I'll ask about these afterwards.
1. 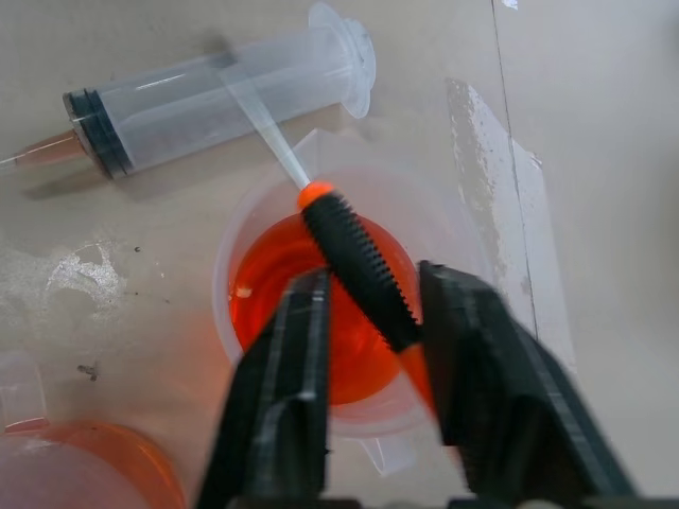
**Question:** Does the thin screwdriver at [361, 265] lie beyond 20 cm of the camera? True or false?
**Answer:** false

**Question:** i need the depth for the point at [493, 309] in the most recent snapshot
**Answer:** 7.4 cm

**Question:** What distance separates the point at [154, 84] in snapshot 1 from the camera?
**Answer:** 17.1 cm

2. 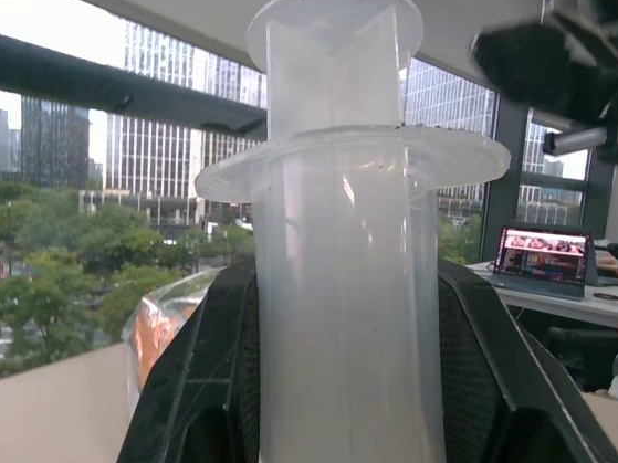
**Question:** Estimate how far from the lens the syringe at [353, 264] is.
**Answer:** 7.4 cm

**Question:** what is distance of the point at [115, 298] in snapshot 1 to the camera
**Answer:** 16.6 cm

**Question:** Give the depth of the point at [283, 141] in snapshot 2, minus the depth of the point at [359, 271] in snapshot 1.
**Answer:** -2.9 cm

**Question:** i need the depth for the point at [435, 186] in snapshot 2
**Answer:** 8.4 cm

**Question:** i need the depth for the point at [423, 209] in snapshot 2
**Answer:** 8.0 cm

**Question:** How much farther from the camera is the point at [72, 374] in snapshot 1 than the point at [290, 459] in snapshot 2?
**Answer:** 7.7 cm

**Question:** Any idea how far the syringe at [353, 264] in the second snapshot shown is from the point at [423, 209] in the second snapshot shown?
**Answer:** 1.7 cm

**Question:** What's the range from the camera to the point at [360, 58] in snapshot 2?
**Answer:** 8.7 cm

